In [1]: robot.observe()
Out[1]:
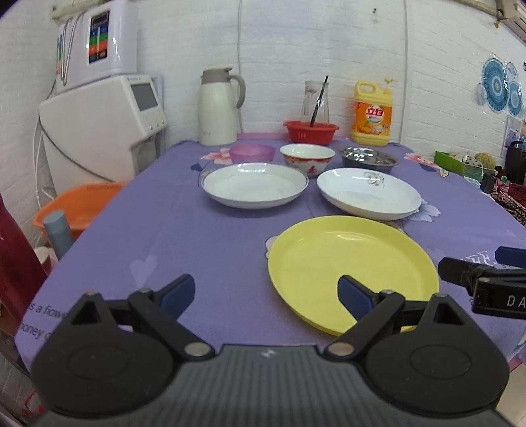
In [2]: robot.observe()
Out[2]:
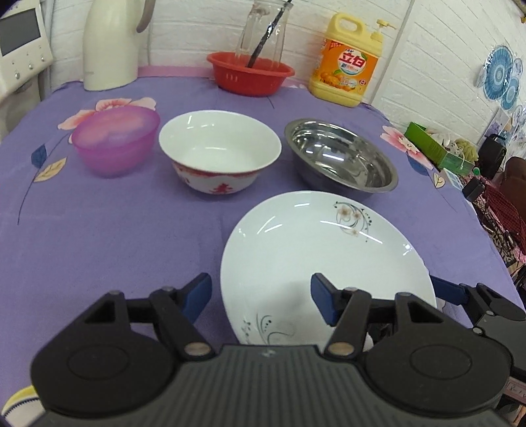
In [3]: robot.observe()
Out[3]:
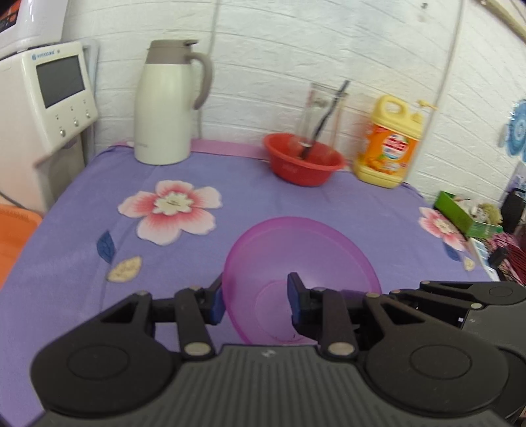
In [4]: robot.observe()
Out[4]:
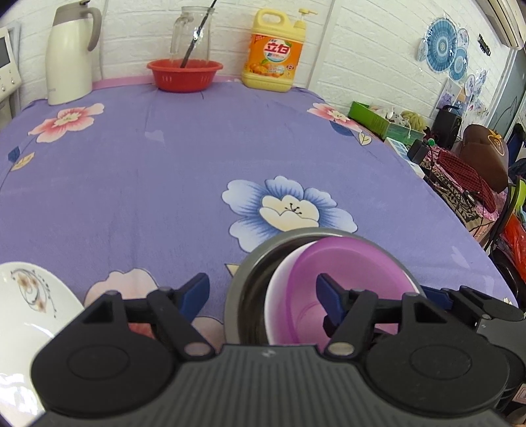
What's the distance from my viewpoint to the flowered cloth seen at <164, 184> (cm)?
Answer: 24.0 cm
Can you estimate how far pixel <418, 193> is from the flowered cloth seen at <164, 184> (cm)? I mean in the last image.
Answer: 38.0 cm
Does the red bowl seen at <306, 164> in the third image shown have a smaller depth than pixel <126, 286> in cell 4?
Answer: No
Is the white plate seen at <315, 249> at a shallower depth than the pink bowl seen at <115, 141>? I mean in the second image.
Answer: Yes
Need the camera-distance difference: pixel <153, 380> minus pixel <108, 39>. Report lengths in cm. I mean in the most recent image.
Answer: -36.0 cm
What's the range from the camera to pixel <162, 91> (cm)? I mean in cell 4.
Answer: 46.1 cm
